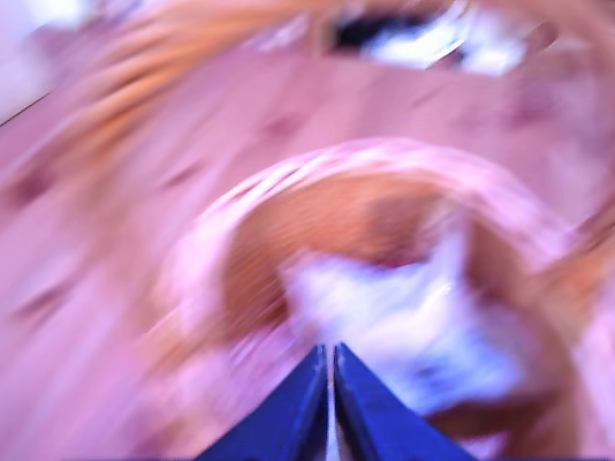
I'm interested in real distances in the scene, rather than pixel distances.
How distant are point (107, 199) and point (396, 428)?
41.5 centimetres

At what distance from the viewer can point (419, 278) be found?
349 mm

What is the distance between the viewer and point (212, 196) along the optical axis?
44.2 cm

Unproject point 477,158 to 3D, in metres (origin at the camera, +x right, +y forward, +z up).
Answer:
(0.146, 0.450, 0.062)

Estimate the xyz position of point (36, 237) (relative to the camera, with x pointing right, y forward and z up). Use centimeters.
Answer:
(-22.2, 43.0, -0.6)

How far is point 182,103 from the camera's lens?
0.540 m

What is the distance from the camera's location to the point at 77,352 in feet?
1.160

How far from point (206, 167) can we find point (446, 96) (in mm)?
243

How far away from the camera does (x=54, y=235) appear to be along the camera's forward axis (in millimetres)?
430

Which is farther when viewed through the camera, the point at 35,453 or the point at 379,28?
the point at 379,28

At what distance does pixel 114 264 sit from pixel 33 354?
0.084 m

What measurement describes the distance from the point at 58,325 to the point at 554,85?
1.597 feet

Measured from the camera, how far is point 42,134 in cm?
52.7

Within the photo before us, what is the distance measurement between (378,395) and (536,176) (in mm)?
379

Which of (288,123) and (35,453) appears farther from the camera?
(288,123)

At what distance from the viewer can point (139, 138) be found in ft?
1.662

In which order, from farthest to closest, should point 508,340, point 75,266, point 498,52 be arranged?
point 498,52 > point 75,266 > point 508,340

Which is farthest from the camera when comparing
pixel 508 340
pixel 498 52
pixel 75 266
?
pixel 498 52

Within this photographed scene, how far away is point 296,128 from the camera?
0.494 metres

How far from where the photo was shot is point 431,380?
0.988ft

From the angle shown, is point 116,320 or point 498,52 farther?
point 498,52

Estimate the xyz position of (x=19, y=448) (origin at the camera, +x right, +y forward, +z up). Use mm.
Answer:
(-174, 312, -131)

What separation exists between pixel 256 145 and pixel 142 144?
111mm
